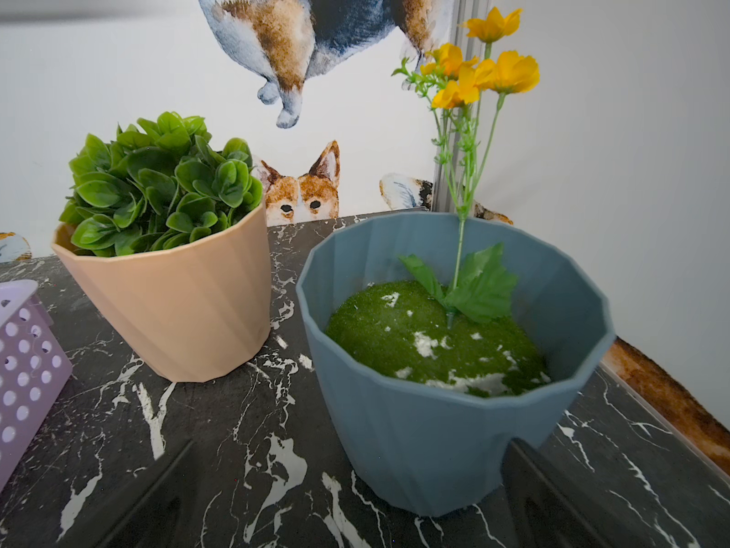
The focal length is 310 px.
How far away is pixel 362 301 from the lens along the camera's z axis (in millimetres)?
205

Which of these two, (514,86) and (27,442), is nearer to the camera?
(514,86)

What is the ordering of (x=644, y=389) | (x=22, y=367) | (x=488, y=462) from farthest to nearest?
(x=644, y=389)
(x=22, y=367)
(x=488, y=462)

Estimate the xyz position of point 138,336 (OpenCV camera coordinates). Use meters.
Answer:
(-0.155, 0.040, 0.203)

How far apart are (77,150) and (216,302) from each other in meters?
0.388

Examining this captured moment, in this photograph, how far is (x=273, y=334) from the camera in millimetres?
292

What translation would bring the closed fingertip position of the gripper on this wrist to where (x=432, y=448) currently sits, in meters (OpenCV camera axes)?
(0.028, 0.008, 0.019)

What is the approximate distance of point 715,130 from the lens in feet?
0.751

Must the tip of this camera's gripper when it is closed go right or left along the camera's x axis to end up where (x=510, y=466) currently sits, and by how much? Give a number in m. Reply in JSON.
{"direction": "right", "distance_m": 0.047}

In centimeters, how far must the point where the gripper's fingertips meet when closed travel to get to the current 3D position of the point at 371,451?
4.8

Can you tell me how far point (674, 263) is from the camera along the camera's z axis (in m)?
0.258

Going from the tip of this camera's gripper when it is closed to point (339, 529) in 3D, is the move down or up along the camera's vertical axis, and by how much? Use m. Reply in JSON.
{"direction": "down", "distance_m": 0.082}

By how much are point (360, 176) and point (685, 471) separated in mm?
459

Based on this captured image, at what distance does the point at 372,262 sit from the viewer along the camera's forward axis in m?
0.212

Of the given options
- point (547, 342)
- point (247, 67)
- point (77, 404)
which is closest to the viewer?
point (547, 342)

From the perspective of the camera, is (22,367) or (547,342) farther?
(22,367)

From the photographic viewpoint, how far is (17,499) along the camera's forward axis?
180 millimetres

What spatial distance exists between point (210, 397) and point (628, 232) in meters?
0.386

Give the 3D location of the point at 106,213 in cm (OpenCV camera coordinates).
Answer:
(-16.8, -3.7, 19.2)

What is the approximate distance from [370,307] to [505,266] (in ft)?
0.281

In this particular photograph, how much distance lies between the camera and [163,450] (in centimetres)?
20.5

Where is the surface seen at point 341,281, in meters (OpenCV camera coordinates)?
(-0.016, 0.005, 0.196)

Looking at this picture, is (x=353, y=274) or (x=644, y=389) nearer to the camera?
(x=353, y=274)

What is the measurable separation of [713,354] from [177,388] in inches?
16.33

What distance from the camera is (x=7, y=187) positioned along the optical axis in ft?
1.308

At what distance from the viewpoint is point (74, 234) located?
191 millimetres

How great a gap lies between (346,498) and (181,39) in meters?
0.490
